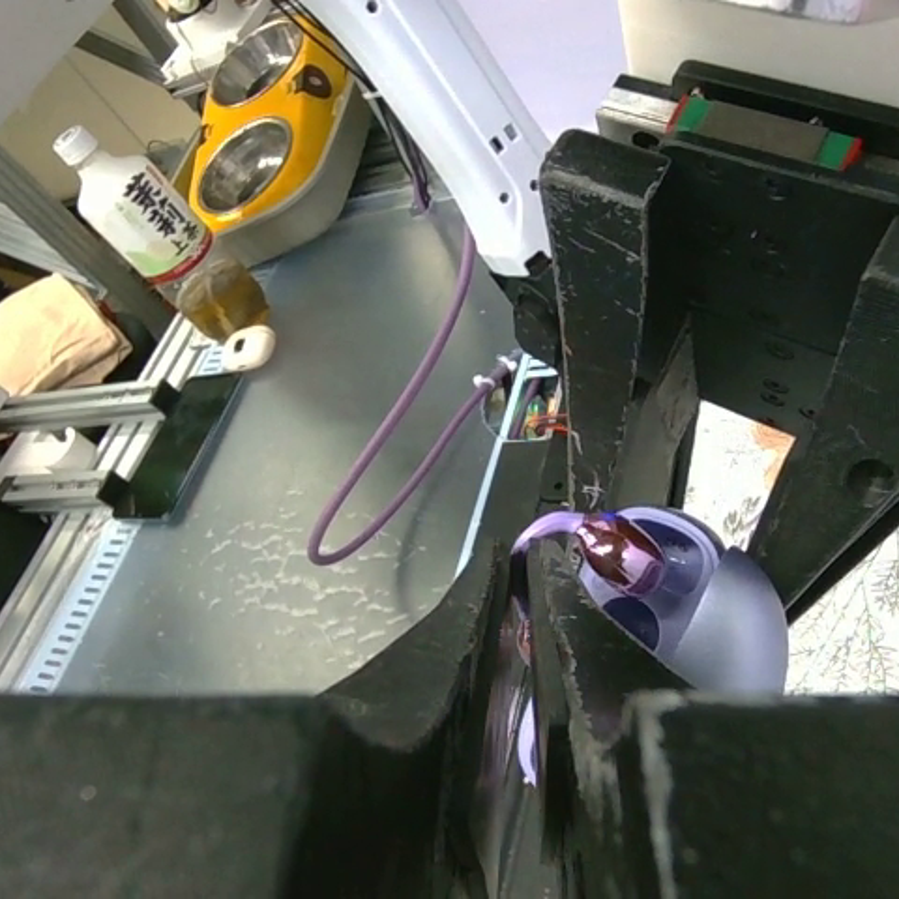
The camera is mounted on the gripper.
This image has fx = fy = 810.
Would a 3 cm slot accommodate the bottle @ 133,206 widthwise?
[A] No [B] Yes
[A] No
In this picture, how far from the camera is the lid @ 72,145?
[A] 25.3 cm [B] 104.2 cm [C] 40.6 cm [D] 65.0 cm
[D] 65.0 cm
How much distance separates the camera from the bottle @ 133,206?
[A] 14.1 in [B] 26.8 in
[B] 26.8 in
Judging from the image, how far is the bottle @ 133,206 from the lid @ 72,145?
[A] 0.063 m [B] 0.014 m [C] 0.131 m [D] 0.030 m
[A] 0.063 m
